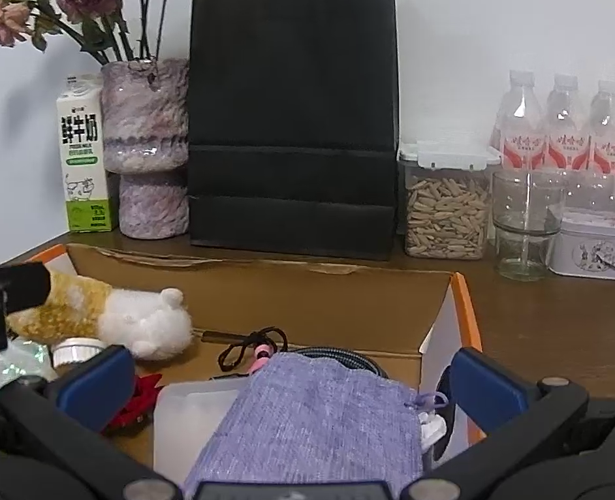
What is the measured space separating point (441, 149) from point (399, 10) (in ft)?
0.656

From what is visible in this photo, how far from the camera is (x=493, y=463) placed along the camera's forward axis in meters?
0.064

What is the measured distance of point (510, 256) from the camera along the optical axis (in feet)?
1.678

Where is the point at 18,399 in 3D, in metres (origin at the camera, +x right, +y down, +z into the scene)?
(-0.053, 0.028, 0.076)

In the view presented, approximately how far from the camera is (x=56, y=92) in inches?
29.04

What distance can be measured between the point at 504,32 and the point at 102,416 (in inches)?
24.89

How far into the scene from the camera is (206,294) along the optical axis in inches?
14.92

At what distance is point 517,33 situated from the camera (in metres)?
0.550

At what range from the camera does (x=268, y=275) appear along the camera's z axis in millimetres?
361

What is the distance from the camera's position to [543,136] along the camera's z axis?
0.544m

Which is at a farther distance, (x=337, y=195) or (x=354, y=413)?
(x=337, y=195)

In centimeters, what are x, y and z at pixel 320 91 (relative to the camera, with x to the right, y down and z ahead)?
(1.5, -17.9, 53.0)

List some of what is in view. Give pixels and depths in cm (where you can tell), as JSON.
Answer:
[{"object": "clear plastic case", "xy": [189, 417]}, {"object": "tin", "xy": [593, 250], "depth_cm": 48.7}, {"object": "box", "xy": [463, 319], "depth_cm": 26.7}, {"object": "purple cloth pouch", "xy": [320, 417], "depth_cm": 23.2}]

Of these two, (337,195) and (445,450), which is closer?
(445,450)

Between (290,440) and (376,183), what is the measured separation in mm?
380

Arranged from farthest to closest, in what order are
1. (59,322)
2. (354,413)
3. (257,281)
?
(257,281)
(59,322)
(354,413)

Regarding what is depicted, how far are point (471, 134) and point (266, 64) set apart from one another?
28.3 cm

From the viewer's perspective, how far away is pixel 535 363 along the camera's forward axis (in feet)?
1.124
